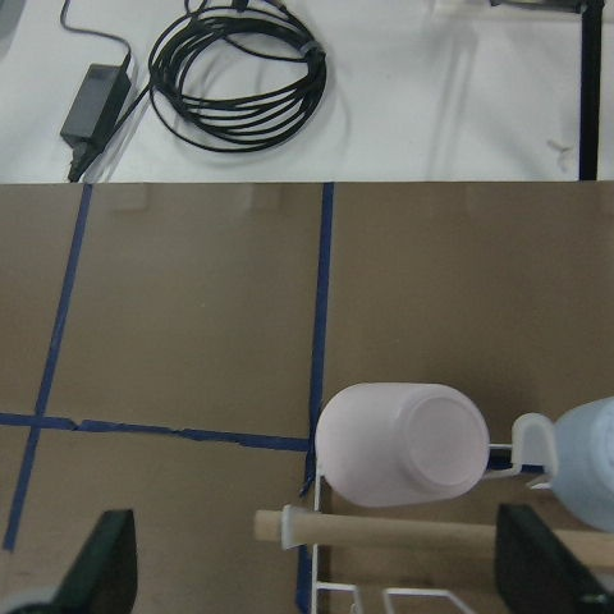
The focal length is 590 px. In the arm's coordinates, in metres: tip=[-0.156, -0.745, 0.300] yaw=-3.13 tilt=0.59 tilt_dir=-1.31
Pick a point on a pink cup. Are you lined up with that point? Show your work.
Pink cup: at (407, 441)
Going straight down, the gripper lands at: (359, 567)
Gap right in the image ~ 0.035 m
Gap up in the image ~ 0.052 m
Image right, in the arm's axes = (cos(yaw), sin(yaw)) = (cos(-3.13), sin(-3.13)) = (-1.000, -0.012)
Image up, in the arm's axes = (-sin(yaw), cos(yaw)) = (0.012, -1.000)
Move = gap right * image right + gap up * image up = 0.035 * (-1.000, -0.012) + 0.052 * (0.012, -1.000) = (-0.034, -0.052) m
Goal = tip + move = (-0.156, -0.745) + (-0.034, -0.052) = (-0.190, -0.797) m
Length of the move = sqrt((-0.034)**2 + (-0.052)**2) = 0.062 m
Lined up (within 0.02 m)? 0.062 >= 0.02, so no
